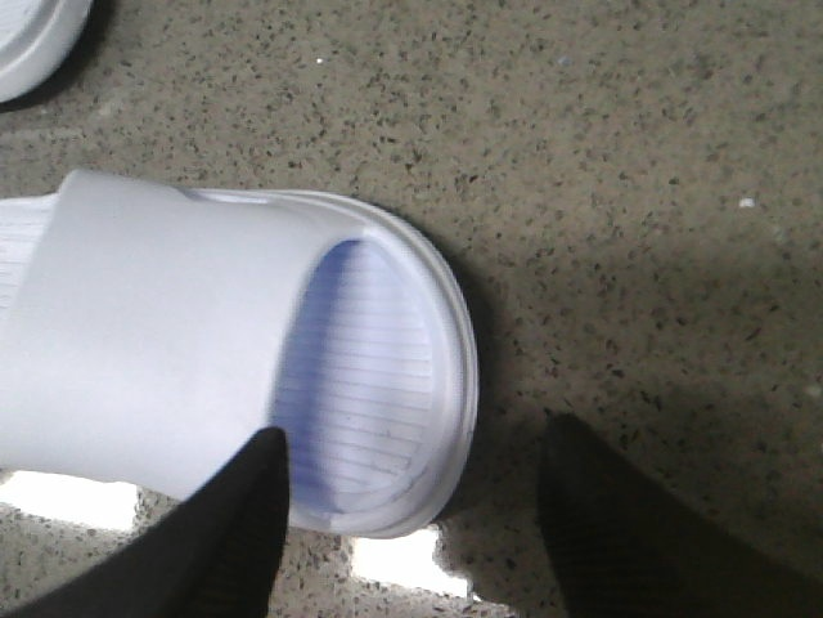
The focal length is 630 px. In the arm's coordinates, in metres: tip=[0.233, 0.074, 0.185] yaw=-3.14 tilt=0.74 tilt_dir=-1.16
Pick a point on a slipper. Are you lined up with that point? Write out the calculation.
Slipper: at (178, 321)
Spot straight below the gripper: (501, 475)
Error right in the image ≈ -0.072 m
Error up in the image ≈ 0.040 m
Image right, in the arm's axes = (cos(yaw), sin(yaw)) = (cos(-3.14), sin(-3.14)) = (-1.000, -0.002)
Image up, in the arm's axes = (-sin(yaw), cos(yaw)) = (0.002, -1.000)
Move = error right × image right + error up × image up = -0.072 × (-1.000, -0.002) + 0.040 × (0.002, -1.000) = (0.072, -0.040) m
Target = tip + move = (0.233, 0.074) + (0.072, -0.040) = (0.305, 0.034) m
Distance to move = √(0.072² + (-0.040)²) = 0.082 m
Lined up (within 0.02 m)? 0.082 ≥ 0.02, so no
